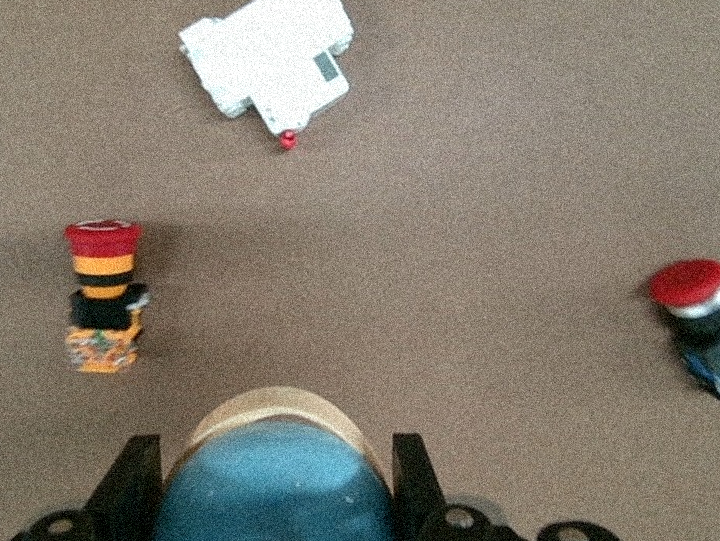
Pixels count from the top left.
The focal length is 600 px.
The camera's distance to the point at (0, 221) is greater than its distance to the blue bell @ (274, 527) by 188 millimeters.
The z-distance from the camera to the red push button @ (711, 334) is 341 millimeters.
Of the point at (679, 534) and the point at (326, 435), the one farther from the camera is the point at (679, 534).
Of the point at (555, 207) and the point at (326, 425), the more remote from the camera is the point at (555, 207).
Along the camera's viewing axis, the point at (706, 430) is 377 millimeters out.
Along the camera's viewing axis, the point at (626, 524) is 381 millimeters out.
